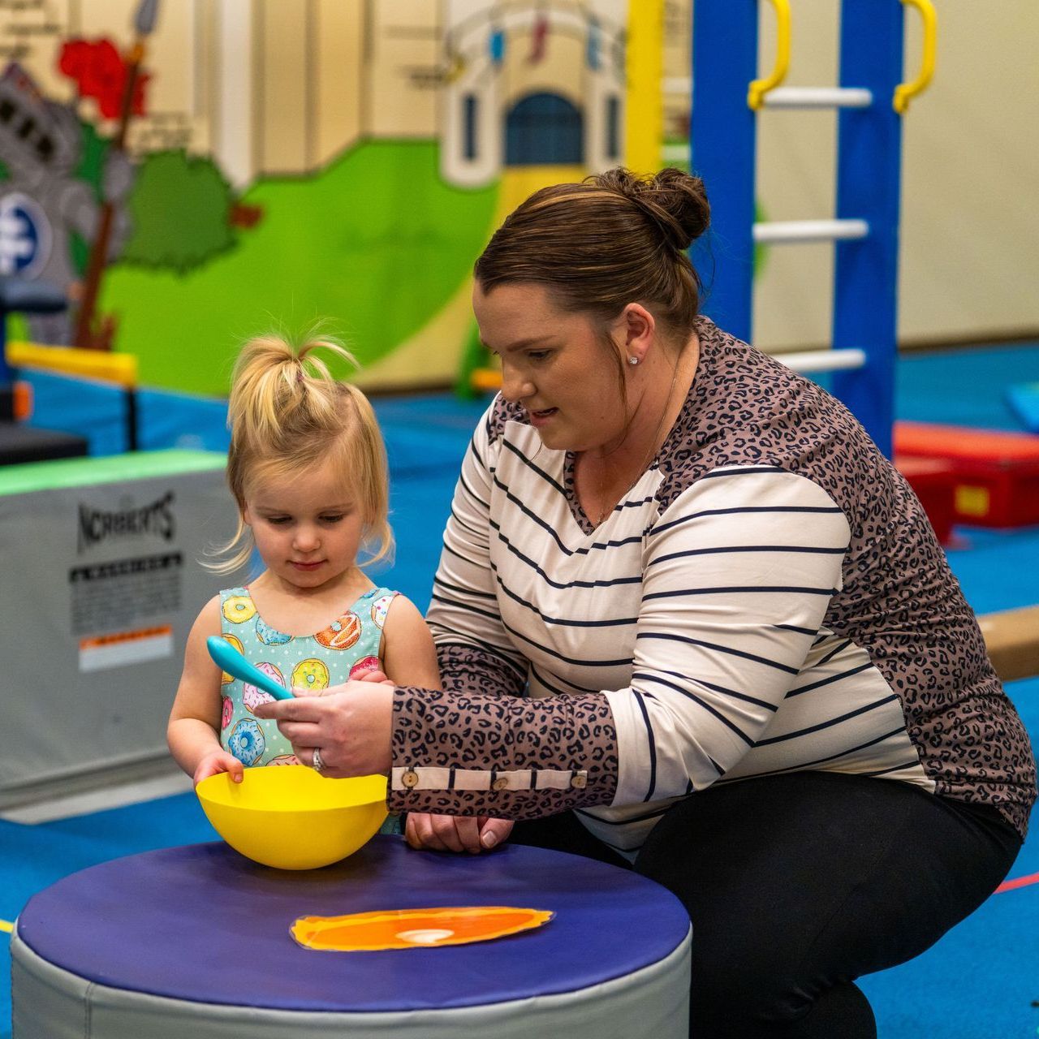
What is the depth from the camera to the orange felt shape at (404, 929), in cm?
221.9
